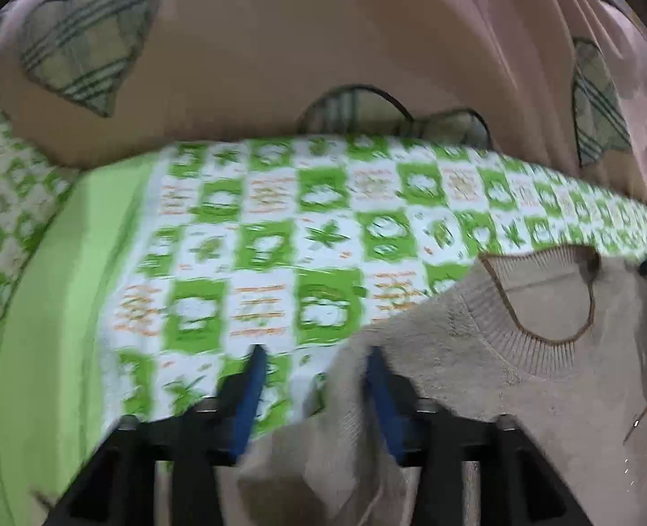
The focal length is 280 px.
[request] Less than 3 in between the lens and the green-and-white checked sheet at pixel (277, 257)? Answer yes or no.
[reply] no
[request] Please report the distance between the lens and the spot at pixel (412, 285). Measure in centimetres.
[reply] 16.5 cm
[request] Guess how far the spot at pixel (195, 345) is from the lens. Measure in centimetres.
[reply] 13.7 cm
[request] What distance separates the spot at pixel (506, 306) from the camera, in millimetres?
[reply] 147 mm
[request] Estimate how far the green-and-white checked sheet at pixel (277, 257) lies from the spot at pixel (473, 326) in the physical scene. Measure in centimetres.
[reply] 12.4 cm
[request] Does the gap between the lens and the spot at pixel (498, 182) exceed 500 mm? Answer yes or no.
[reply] no
